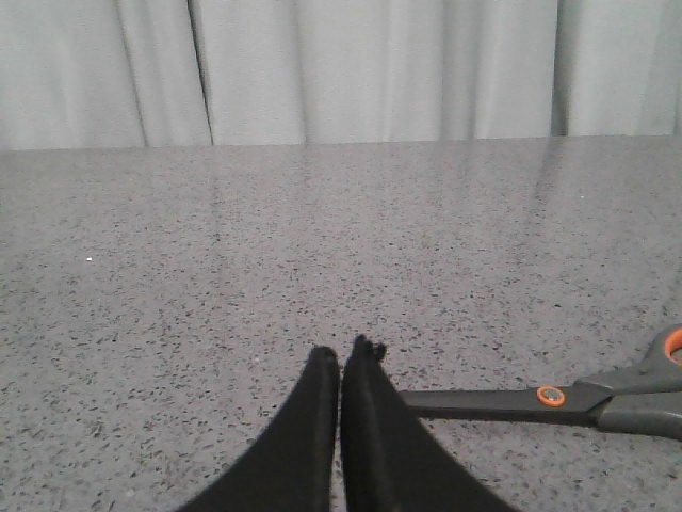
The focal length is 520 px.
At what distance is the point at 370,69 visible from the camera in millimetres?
564

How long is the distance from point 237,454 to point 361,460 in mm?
136

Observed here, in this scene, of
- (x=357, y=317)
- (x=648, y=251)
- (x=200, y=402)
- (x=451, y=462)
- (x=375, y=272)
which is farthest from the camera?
(x=648, y=251)

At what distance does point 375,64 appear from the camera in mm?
560

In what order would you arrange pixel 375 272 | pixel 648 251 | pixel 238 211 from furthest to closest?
pixel 238 211, pixel 648 251, pixel 375 272

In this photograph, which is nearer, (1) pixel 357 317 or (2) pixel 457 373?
(2) pixel 457 373

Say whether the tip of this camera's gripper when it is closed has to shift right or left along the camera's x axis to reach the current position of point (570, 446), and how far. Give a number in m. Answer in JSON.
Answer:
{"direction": "right", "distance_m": 0.089}

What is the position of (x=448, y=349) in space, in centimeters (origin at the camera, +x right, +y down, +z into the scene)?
(5.2, 5.6, 25.8)

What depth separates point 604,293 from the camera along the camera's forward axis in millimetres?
305

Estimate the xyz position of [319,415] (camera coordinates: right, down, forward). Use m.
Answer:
(-0.004, 0.029, 0.084)

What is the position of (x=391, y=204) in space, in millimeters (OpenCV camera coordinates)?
(41, -25, 433)

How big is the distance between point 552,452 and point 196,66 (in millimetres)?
473

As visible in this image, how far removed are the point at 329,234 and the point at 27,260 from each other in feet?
0.655

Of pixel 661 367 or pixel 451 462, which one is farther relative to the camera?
pixel 661 367

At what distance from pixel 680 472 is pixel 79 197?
44.4 cm

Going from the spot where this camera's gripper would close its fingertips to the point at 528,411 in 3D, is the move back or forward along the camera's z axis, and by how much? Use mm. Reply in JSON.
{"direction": "forward", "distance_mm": 95}

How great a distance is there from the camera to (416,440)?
7.8 centimetres

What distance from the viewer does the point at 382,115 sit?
58.3 centimetres

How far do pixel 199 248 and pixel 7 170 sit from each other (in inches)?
11.08

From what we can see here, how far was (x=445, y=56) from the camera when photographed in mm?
577

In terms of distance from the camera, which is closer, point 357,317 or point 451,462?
point 451,462

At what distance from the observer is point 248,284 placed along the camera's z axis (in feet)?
1.032

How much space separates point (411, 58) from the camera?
55.8cm

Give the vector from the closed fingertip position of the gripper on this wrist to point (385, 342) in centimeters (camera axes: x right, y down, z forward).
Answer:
(2.2, 2.1, 14.6)

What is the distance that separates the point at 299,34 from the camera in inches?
22.16

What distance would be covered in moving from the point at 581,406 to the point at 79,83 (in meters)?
0.521

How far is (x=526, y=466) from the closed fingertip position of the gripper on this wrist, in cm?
11.7
